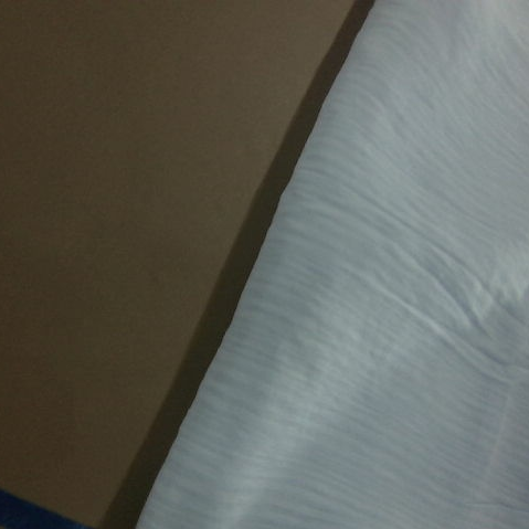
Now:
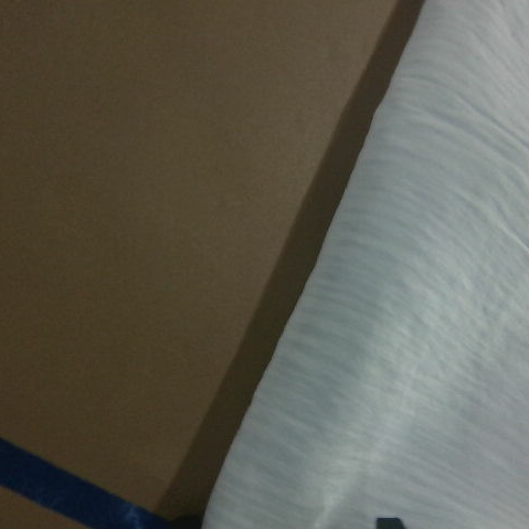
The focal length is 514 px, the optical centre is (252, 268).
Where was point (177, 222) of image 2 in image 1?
[113, 303]
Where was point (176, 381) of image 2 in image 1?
[113, 426]
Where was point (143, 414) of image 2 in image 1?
[87, 452]
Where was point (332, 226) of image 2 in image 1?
[240, 297]
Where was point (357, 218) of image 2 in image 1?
[260, 289]
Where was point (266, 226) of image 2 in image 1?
[185, 301]
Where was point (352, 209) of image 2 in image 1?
[256, 283]
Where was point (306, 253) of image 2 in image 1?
[218, 320]
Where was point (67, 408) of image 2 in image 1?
[28, 450]
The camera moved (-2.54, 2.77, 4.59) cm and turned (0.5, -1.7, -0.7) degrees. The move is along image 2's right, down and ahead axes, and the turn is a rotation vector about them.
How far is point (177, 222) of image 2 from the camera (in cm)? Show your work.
In image 1: (113, 303)
Lens distortion: small
With the camera's turn undone = (113, 303) rotated by (-0.5, 1.7, 0.7) degrees = (129, 306)
Shift in y = 306 - 222 = 84 px
Pixels from centre = 306 - 268 = 38 px
Depth = (focal length · move down - pixels from centre · move ahead) / shift = (514 · 2.77 - 38 · 4.59) / 84 = (1423.78 - 174.42) / 84 = 1249.36 / 84 = 14.9 cm
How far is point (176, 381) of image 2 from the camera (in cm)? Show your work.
In image 1: (113, 426)
Lens distortion: small
With the camera's turn undone = (113, 426) rotated by (-0.5, 1.7, 0.7) degrees = (127, 428)
Shift in x = 127 - 176 = -49 px
Pixels from centre = 127 - 252 = -125 px
Depth = (focal length · move right - pixels from centre · move ahead) / shift = (514 · (-2.54) - (-125) · 4.59) / (-49) = (-1305.56 - (-573.75)) / (-49) = -731.81 / (-49) = 14.9 cm
